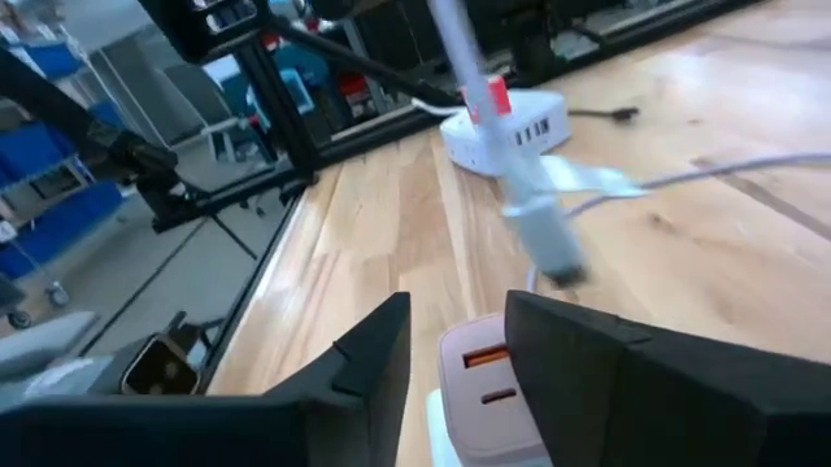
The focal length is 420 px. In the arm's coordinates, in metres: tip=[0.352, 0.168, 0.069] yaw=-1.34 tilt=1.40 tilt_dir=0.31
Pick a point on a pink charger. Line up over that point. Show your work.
Pink charger: at (492, 382)
Where the gripper would land: (467, 334)
Gap right in the image ≈ 0.004 m
Gap up in the image ≈ -0.017 m
Image right, in the arm's axes = (cos(yaw), sin(yaw)) = (cos(-1.34), sin(-1.34)) = (0.229, -0.973)
Image up, in the arm's axes = (-sin(yaw), cos(yaw)) = (0.973, 0.229)
Move = gap right * image right + gap up * image up = 0.004 * (0.229, -0.973) + (-0.017) * (0.973, 0.229) = (-0.016, -0.008) m
Goal = tip + move = (0.352, 0.168) + (-0.016, -0.008) = (0.336, 0.160) m
Length of the move = sqrt((-0.016)^2 + (-0.008)^2) = 0.018 m
Lined up before moving (within 0.02 m)? 0.018 < 0.02, so yes
